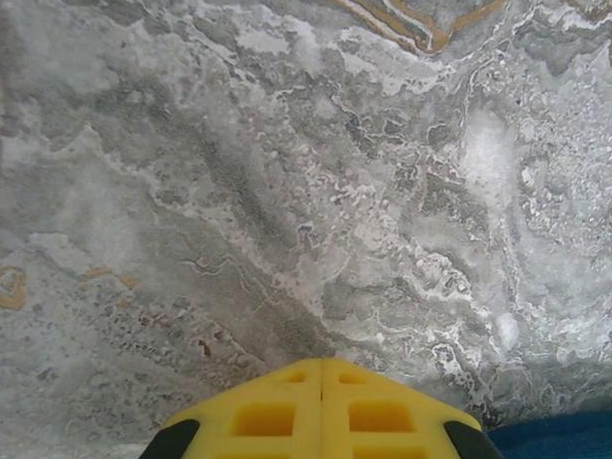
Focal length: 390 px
**is the point at column 63, row 21 further away than 20 cm from cam
(Y/N)**
N

**Depth reading at the point at column 84, row 346?**
8.3 cm

**How far away from the viewer does the point at column 473, row 249 sit?**
10.0 cm

